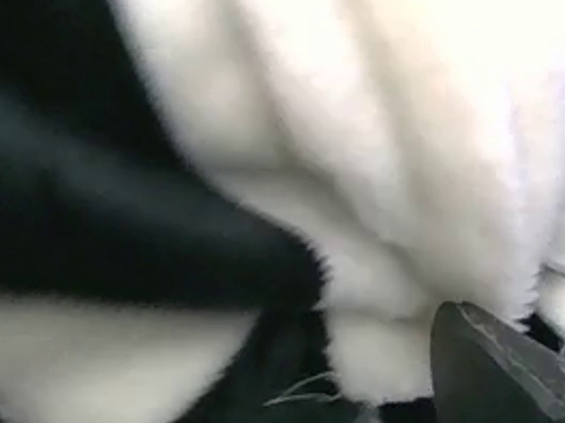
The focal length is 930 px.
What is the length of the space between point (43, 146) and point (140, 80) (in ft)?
0.047

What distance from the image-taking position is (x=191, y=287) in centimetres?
12.4

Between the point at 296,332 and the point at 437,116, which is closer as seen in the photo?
the point at 437,116

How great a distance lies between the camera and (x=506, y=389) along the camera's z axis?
0.374 ft

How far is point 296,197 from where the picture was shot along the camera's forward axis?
0.125 metres

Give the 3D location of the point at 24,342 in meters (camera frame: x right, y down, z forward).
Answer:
(-0.037, 0.019, 0.130)

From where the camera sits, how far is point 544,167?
125 millimetres

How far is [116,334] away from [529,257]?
0.059m

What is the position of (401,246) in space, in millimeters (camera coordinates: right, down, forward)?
(16, 5, 130)

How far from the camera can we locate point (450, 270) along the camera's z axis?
131mm

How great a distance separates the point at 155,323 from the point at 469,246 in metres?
0.045

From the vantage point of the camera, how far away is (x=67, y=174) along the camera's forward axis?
0.370ft

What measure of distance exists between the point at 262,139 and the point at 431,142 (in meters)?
0.021

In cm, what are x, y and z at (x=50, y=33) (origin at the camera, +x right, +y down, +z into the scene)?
(-2.8, -2.1, 10.9)

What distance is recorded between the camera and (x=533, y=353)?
11.8cm

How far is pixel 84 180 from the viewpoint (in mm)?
114

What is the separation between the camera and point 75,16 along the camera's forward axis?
10.8 centimetres
